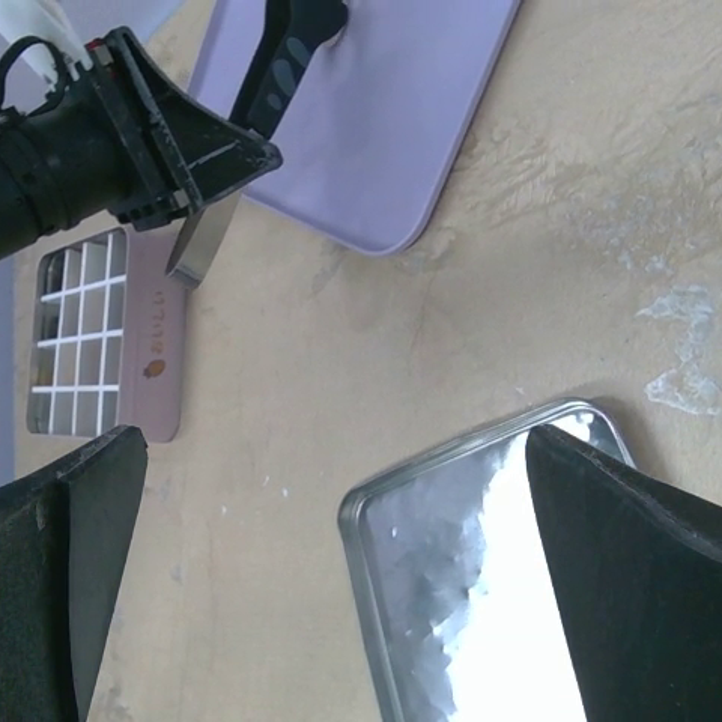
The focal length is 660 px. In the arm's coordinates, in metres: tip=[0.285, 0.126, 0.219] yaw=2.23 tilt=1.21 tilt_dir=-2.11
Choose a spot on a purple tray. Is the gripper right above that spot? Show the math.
Purple tray: at (370, 131)
Spot straight below the gripper: (657, 458)
Gap right in the picture ≈ -0.160 m
Gap up in the picture ≈ 0.219 m
Picture right, in the arm's axes = (cos(yaw), sin(yaw)) = (cos(2.23), sin(2.23)) = (-0.612, 0.790)
Picture up, in the arm's axes = (-sin(yaw), cos(yaw)) = (-0.790, -0.612)
Move = gap right × picture right + gap up × picture up = -0.160 × (-0.612, 0.790) + 0.219 × (-0.790, -0.612) = (-0.075, -0.260) m
Target = tip + move = (0.285, 0.126) + (-0.075, -0.260) = (0.210, -0.134) m
Distance to move = √((-0.075)² + (-0.260)²) = 0.271 m
Lined up (within 0.02 m)? 0.271 ≥ 0.02, so no
